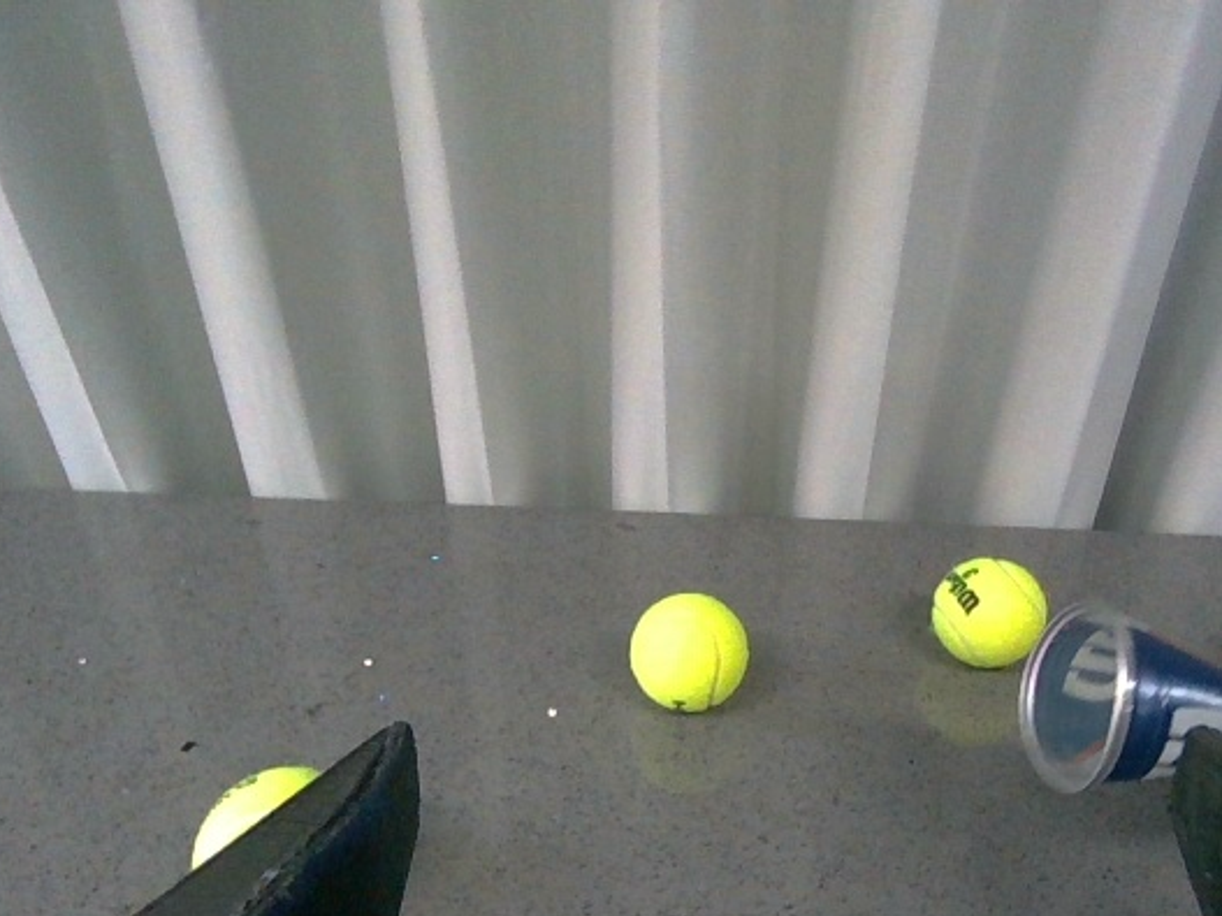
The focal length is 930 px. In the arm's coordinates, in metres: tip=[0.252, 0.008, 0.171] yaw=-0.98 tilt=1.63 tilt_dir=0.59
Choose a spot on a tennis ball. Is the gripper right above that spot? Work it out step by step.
Tennis ball: pixel (692, 650)
Where the gripper would land: below the picture
Gap right in the picture ≈ -0.008 m
Gap up in the picture ≈ 0.354 m
Picture right, in the arm's axes = (cos(yaw), sin(yaw)) = (cos(-0.98), sin(-0.98)) = (0.557, -0.830)
Picture up, in the arm's axes = (-sin(yaw), cos(yaw)) = (0.830, 0.557)
Move = gap right · picture right + gap up · picture up = -0.008 · (0.557, -0.830) + 0.354 · (0.830, 0.557) = (0.289, 0.204) m
Target = tip + move = (0.252, 0.008) + (0.289, 0.204) = (0.541, 0.212) m
Length of the move = √(0.289² + 0.204²) = 0.354 m
Lined up (within 0.02 m)? 0.354 ≥ 0.02, so no
